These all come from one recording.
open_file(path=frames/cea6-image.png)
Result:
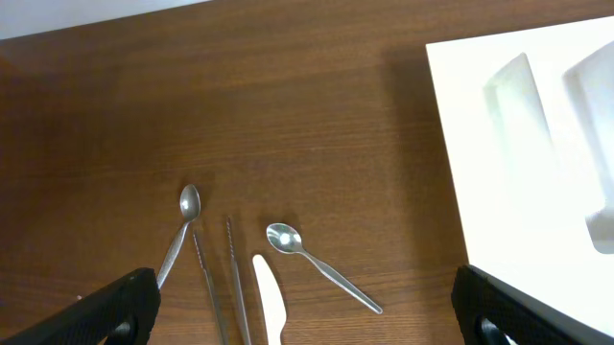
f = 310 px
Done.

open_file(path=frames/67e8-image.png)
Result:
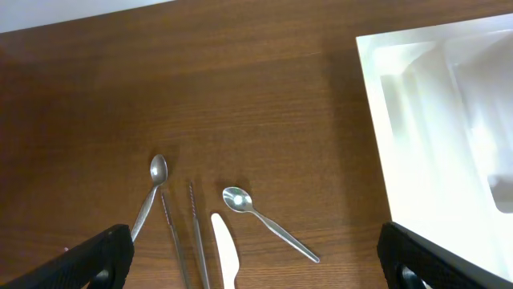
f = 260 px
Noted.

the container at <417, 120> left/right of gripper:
right
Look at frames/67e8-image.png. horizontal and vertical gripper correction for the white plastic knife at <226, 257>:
left: 3.9 cm, then down: 19.3 cm
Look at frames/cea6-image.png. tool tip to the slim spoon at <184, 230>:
30.2 cm
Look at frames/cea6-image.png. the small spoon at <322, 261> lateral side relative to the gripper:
right
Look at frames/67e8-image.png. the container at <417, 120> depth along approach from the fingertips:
23.7 cm
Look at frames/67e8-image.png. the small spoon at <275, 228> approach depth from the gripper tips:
17.3 cm
